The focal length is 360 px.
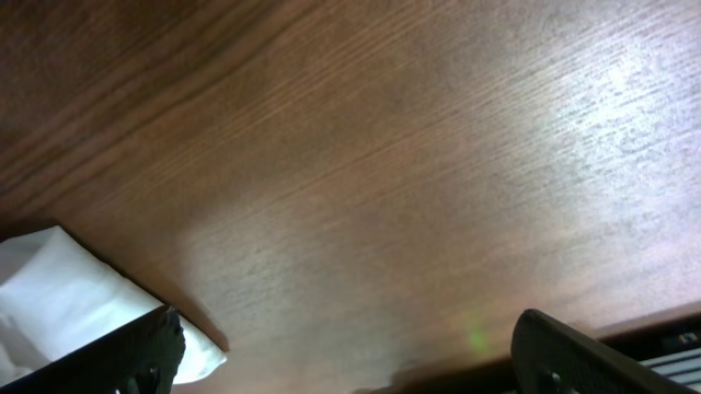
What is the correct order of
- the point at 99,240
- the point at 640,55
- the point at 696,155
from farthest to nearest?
1. the point at 99,240
2. the point at 696,155
3. the point at 640,55

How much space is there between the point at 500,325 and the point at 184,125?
0.26 meters

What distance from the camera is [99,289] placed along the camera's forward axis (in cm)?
24.4

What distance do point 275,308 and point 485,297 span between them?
15.7cm

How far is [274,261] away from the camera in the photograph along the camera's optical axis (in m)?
0.24

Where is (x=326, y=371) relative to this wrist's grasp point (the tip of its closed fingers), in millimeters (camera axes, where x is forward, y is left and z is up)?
(229, 18, -126)

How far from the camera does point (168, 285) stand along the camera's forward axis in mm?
262

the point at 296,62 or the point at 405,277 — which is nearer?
the point at 296,62

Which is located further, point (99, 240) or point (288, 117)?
point (99, 240)

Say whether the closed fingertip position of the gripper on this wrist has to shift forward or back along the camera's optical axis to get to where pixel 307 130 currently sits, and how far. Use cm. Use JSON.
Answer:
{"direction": "forward", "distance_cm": 9.1}

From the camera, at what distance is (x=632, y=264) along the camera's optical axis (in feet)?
0.76

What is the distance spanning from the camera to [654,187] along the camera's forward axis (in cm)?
19.8

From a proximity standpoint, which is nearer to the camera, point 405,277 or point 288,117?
point 288,117

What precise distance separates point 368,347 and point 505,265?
0.441ft

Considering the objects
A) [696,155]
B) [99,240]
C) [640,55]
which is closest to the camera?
[640,55]

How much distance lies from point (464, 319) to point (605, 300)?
0.10 meters

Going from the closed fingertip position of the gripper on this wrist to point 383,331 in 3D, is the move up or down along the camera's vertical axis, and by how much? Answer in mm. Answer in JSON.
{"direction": "down", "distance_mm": 74}

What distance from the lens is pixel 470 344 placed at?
291mm

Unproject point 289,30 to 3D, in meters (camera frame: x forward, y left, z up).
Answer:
(0.158, 0.026, 0.074)

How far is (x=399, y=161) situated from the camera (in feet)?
0.64

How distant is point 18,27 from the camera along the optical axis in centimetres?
16.2

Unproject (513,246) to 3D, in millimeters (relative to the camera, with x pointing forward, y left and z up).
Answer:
(227, -106, -33)

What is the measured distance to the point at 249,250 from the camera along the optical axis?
9.34 inches

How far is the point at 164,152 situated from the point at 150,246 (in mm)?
79

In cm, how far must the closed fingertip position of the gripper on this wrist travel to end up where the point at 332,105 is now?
11.5

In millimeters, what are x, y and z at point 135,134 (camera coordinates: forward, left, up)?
(191, 115, 33)

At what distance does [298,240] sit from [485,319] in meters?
0.16
